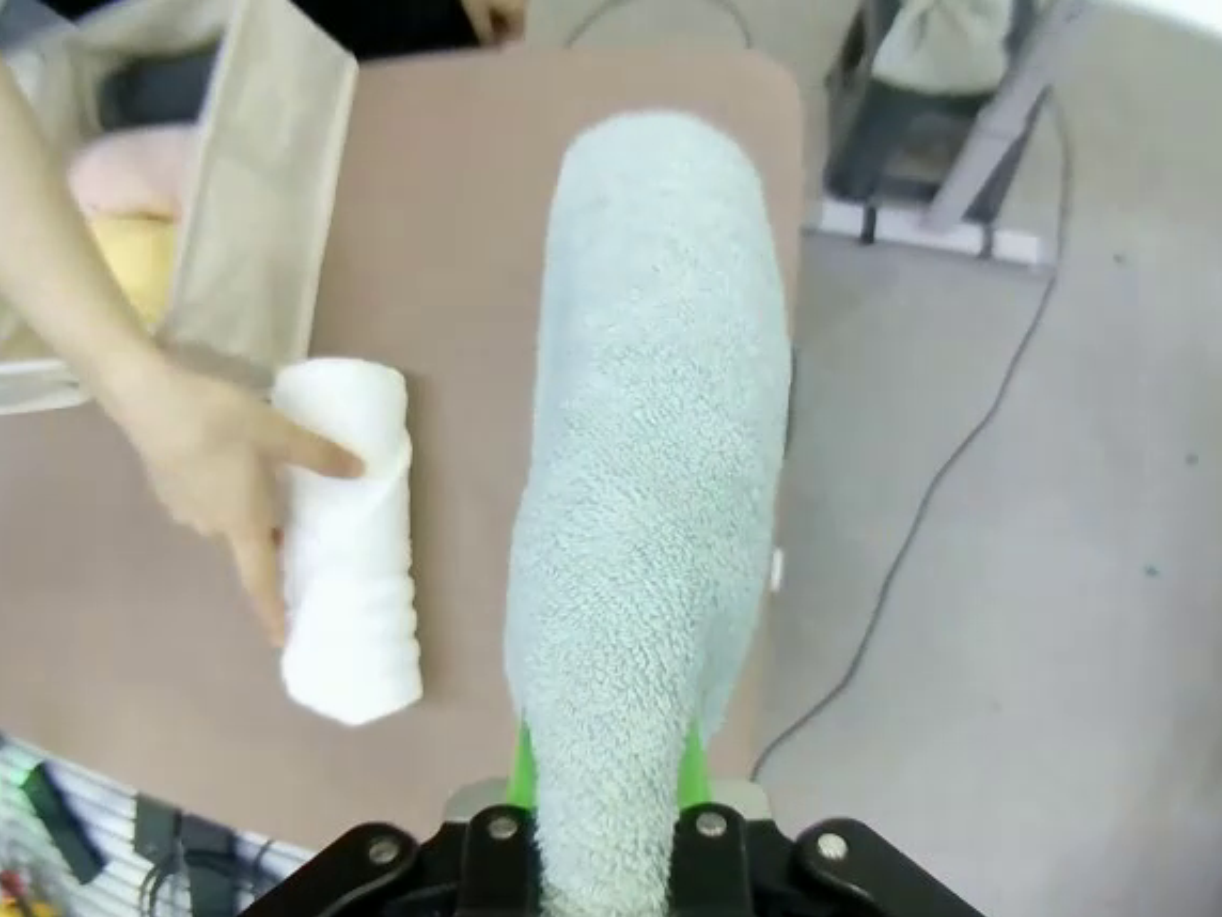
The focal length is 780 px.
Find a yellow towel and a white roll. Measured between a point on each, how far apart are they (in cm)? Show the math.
Yellow towel: at (137, 244), depth ≈ 46.4 cm
White roll: at (351, 650), depth ≈ 43.0 cm
Offset in the image plane ≈ 33.2 cm
Depth offset = 46.4 − 43.0 = 3.4 cm
Straight-line distance = √(offset in the image plane² + depth offset²) = √(33.2² + 3.4²) = 33.4 cm
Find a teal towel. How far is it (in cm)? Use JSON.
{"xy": [641, 544], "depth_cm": 13.1}
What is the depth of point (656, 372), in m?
0.144
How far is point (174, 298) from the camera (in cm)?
37.4
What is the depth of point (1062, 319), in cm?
122.9
